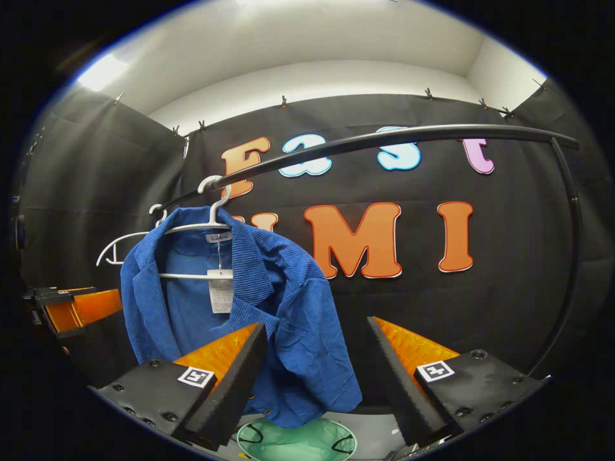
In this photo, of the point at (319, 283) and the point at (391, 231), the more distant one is the point at (391, 231).
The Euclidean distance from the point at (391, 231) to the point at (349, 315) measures 39.3 centimeters.
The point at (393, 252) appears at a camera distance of 69.1 centimeters.
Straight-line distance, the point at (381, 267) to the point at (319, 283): 43.1 centimeters.
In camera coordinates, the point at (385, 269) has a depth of 69.1 centimeters.
